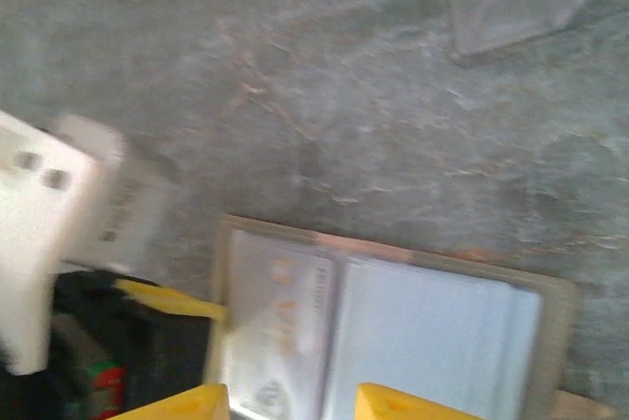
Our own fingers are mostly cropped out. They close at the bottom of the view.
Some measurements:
Prompt: How far is the holder near (557,322) beyond where the jaws currently end, along the gripper axis?
Options: 5.4 cm | 2.9 cm
Response: 5.4 cm

Prompt: Does the holder near (557,322) lie on the left-hand or right-hand side of the gripper?
Options: left | right
Response: right

